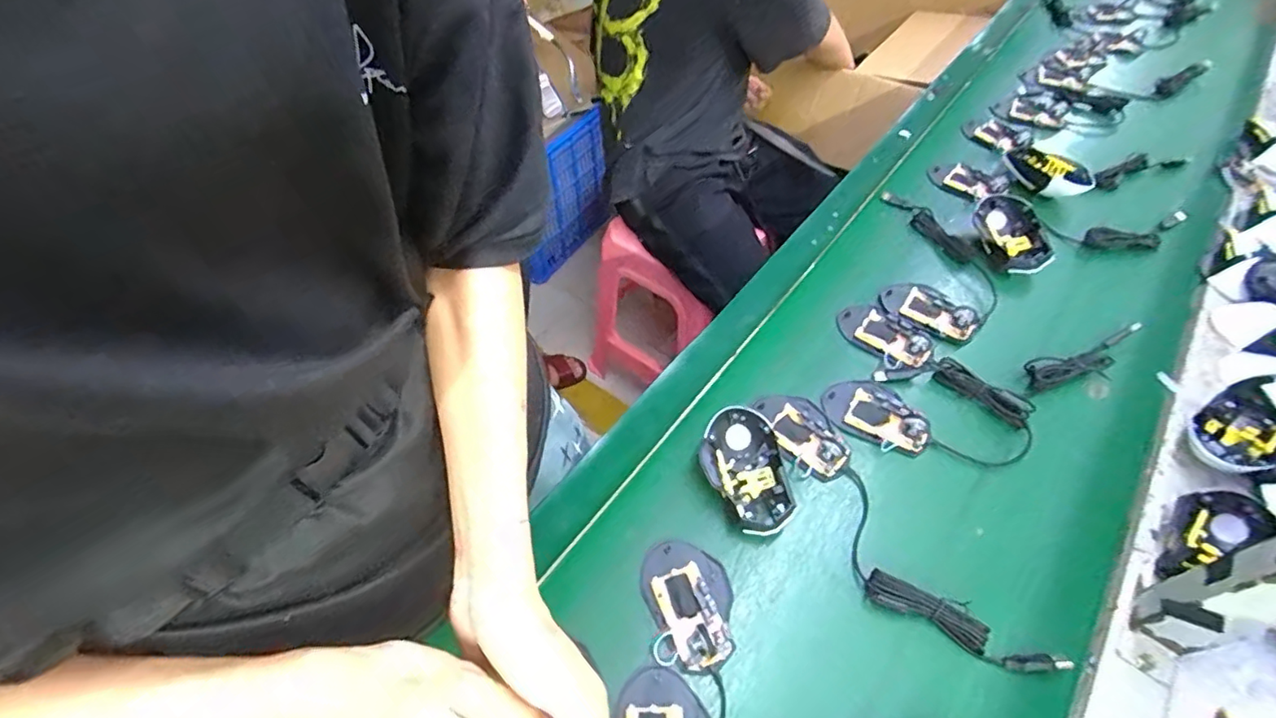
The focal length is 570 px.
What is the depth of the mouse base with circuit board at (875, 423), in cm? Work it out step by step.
Endpoints: (825, 390), (930, 443)
Actual size ≈ 12.4 cm
Size in pixels = sqrt((930 - 825)^2 + (443 - 390)^2) = 118 px
Depth = focal length * actual size / size in pixels = 570 * 12.4 / 118 = 59.9 cm
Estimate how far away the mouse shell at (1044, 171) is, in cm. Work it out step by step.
Endpoints: (1003, 157), (1094, 187)
Actual size ≈ 13.5 cm
Size in pixels = sqrt((1094 - 1003)^2 + (187 - 157)^2) = 96 px
Depth = focal length * actual size / size in pixels = 570 * 13.5 / 96 = 80.2 cm
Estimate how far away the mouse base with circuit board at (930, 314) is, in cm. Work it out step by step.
Endpoints: (884, 289), (975, 334)
Actual size ≈ 12.1 cm
Size in pixels = sqrt((975 - 884)^2 + (334 - 289)^2) = 102 px
Depth = focal length * actual size / size in pixels = 570 * 12.1 / 102 = 67.6 cm
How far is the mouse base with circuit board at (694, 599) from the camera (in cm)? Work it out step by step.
Endpoints: (679, 540), (701, 674)
Actual size ≈ 11.9 cm
Size in pixels = sqrt((701 - 679)^2 + (674 - 540)^2) = 136 px
Depth = focal length * actual size / size in pixels = 570 * 11.9 / 136 = 49.9 cm
